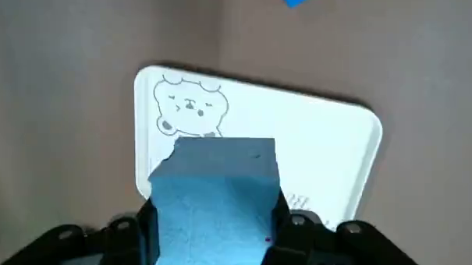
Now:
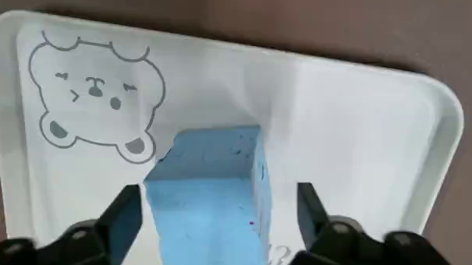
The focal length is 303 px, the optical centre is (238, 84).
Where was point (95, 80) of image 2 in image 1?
[190, 100]
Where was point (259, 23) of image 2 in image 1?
[278, 75]
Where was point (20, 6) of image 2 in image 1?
[151, 61]
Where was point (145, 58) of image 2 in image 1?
[218, 90]
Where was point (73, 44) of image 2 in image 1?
[179, 81]
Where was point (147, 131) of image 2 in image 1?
[217, 127]
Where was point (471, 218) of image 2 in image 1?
[392, 179]
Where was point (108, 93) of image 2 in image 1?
[196, 107]
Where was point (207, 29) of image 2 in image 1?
[251, 77]
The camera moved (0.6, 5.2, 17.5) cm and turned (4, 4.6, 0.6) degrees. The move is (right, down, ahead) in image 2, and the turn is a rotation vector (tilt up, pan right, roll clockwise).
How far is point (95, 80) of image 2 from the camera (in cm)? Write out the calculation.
Same point in image 1: (190, 100)
Lens distortion: small
Without the rotation = (190, 100) rotated by (-4, -4.6, -0.6) degrees = (165, 122)
Shift in x = 165 - 95 = 70 px
Pixels from centre = 165 - 238 = -73 px
Depth = (focal length · move right - pixels from centre · move ahead) / shift = (303 · 0.6 - (-73) · 17.5) / 70 = (181.8 - (-1277.5)) / 70 = 1459.3 / 70 = 20.8 cm
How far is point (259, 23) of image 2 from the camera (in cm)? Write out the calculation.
Same point in image 1: (278, 75)
Lens distortion: small
Without the rotation = (278, 75) rotated by (-4, -4.6, -0.6) degrees = (253, 96)
Shift in y = 96 - 23 = 73 px
Pixels from centre = 96 - 84 = 12 px
Depth = (focal length · move down - pixels from centre · move ahead) / shift = (303 · 5.2 - 12 · 17.5) / 73 = (1575.6 - 210) / 73 = 1365.6 / 73 = 18.7 cm
